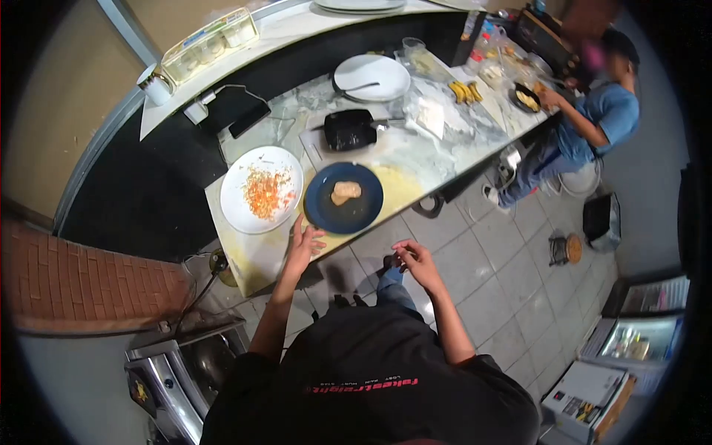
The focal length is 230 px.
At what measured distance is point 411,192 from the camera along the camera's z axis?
2.040ft

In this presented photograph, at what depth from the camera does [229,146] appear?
0.70 meters

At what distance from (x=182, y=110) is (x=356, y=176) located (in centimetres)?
53.6

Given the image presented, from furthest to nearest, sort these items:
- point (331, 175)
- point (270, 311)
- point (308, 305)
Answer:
point (308, 305), point (331, 175), point (270, 311)

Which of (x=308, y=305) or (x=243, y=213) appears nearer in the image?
(x=243, y=213)

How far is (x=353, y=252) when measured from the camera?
149.4cm

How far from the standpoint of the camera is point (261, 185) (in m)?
0.62

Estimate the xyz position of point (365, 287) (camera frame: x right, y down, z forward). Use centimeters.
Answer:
(11.0, 43.2, 145.2)

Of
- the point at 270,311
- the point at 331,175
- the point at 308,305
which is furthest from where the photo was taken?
the point at 308,305

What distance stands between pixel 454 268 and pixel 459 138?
100.0 cm

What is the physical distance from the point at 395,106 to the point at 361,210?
0.40 meters

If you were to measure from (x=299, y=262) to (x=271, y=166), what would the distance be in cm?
34.8

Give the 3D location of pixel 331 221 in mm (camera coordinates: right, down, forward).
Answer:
(-47, -2, 619)

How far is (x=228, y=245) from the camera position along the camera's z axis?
2.026 ft

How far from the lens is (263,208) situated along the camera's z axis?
24.06 inches

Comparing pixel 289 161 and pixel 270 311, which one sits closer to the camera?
pixel 270 311

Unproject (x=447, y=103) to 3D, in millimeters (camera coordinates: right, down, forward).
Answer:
(362, -435, 698)

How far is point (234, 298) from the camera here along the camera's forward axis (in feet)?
4.50

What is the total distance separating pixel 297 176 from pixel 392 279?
64.7 centimetres

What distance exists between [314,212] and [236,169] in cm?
30.4

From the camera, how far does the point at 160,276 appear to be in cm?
110.3

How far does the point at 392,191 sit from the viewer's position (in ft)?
2.05

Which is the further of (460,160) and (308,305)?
(308,305)
